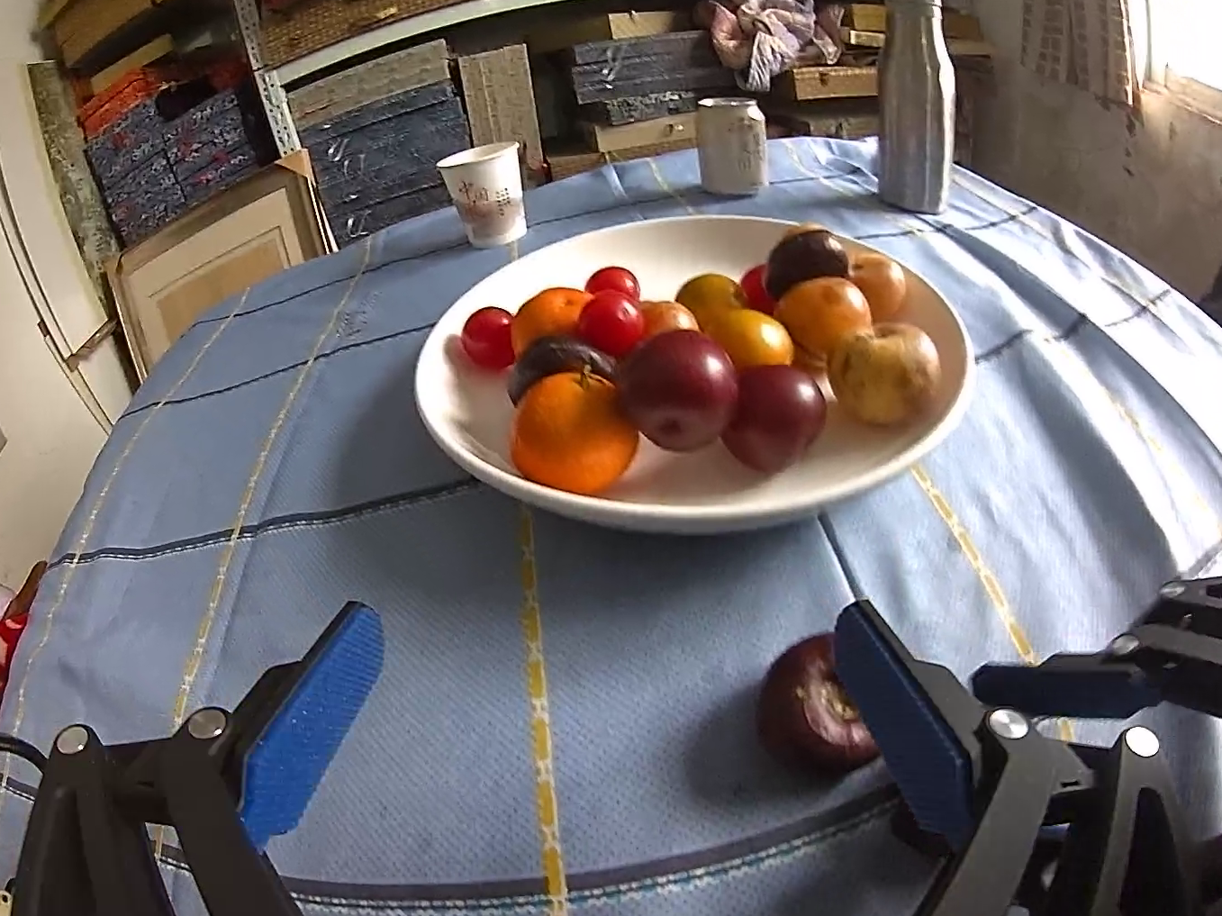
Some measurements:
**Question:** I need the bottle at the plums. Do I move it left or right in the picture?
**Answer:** Left.

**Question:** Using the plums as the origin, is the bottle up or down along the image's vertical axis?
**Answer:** Up.

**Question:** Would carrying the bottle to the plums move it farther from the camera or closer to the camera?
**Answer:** Closer.

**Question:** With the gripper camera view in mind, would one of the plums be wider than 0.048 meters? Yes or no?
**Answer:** No.

